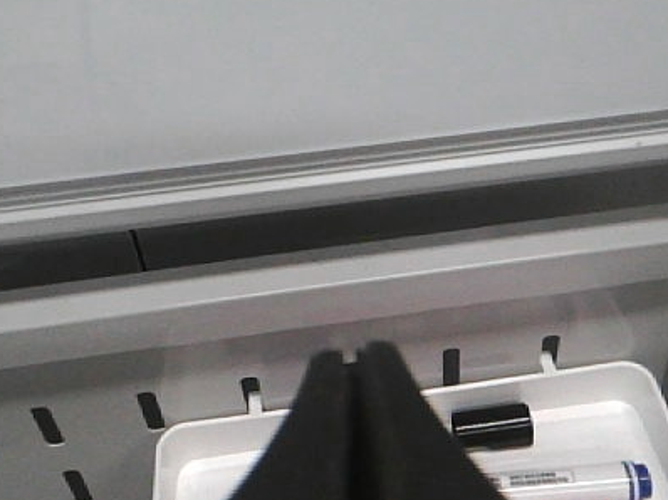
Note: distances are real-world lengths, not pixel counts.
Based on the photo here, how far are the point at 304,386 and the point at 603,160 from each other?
190 millimetres

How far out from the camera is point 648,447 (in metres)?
0.34

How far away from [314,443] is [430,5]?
17.0cm

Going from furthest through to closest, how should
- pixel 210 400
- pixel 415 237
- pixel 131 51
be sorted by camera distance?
1. pixel 210 400
2. pixel 415 237
3. pixel 131 51

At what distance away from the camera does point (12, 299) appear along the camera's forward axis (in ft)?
0.95

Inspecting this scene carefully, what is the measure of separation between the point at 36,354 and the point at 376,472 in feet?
0.77

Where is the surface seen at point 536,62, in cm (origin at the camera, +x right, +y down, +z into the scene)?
(6.2, -5.7, 24.5)

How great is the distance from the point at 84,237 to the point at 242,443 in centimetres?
11.4

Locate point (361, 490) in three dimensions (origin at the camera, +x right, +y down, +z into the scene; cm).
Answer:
(0.3, 2.7, 9.4)

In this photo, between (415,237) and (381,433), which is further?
(415,237)

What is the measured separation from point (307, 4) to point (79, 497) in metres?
0.25

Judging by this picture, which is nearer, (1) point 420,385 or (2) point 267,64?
(2) point 267,64

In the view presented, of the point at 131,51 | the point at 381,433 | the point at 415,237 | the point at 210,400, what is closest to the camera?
the point at 381,433

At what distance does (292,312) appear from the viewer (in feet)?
0.97

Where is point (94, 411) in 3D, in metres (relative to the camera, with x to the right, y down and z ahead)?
(-0.095, 0.064, 0.339)

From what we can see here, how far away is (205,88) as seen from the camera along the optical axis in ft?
0.78

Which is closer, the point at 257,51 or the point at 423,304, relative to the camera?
the point at 257,51

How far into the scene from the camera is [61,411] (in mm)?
337

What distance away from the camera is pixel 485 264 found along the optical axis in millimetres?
293

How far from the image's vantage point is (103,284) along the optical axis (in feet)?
0.96

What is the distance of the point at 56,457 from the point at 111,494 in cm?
3.6

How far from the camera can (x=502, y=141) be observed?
0.859 feet

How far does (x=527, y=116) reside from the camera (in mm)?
258
